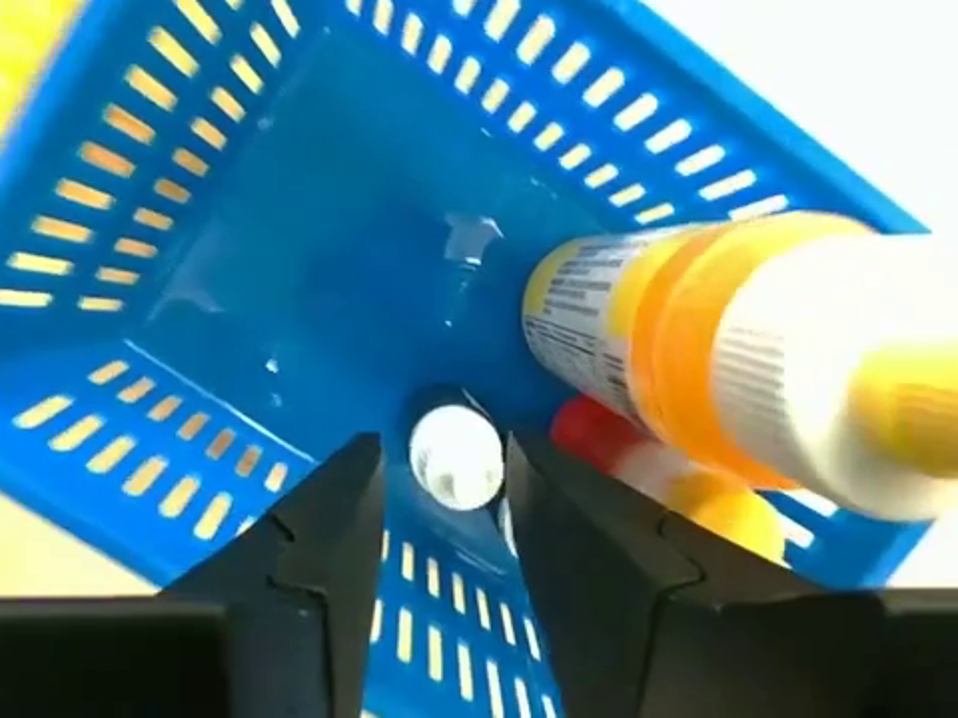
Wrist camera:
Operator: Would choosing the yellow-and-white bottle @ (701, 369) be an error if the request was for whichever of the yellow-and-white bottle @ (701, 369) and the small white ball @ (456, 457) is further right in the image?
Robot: No
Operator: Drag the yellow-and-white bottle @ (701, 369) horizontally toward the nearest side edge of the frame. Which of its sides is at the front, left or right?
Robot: Right
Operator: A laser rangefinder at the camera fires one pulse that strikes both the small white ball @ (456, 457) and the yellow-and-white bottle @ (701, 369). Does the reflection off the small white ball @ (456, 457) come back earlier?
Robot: No
